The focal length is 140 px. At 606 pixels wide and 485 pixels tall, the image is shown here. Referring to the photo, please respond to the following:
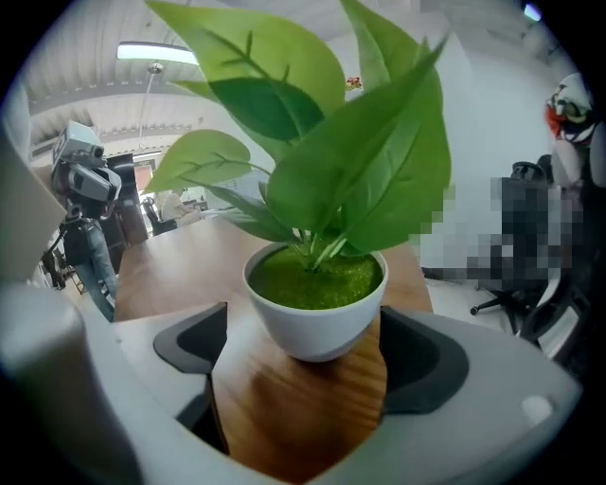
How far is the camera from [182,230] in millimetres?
590

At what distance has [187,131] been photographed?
110.95 inches

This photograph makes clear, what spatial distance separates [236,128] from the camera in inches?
80.41

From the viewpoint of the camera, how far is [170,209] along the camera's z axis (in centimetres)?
196.8

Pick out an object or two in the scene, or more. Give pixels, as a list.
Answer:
- white pot (312, 309)

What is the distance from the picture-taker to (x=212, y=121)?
91.25 inches

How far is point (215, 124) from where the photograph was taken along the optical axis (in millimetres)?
2299
